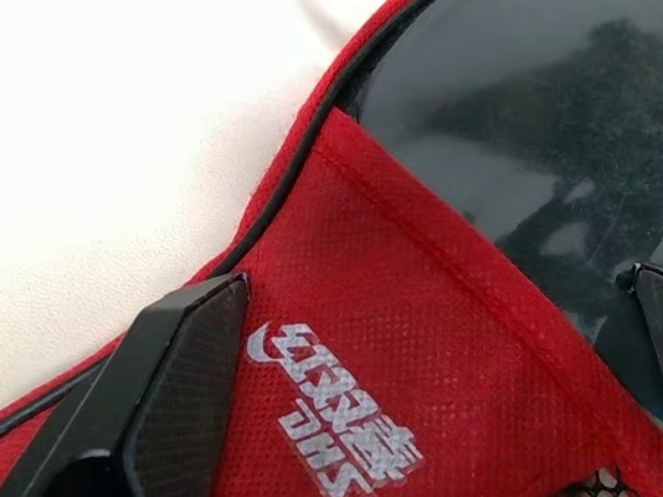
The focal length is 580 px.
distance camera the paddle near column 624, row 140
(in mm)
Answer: It's roughly 110 mm from the lens.
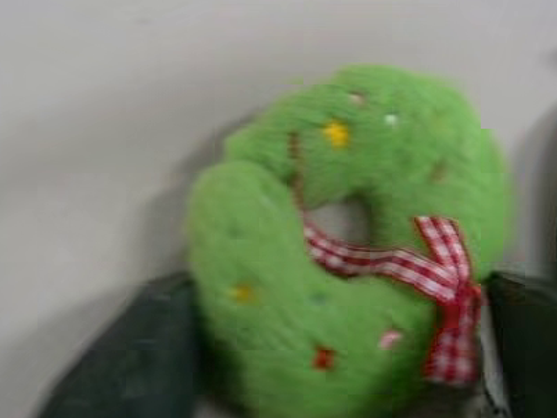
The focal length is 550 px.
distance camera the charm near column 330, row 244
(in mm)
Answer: It's roughly 103 mm from the lens.
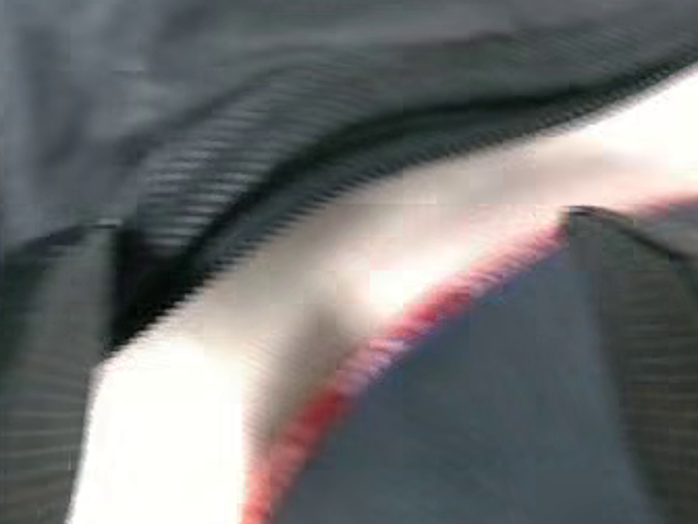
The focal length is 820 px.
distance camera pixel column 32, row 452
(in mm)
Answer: It's roughly 70 mm from the lens.
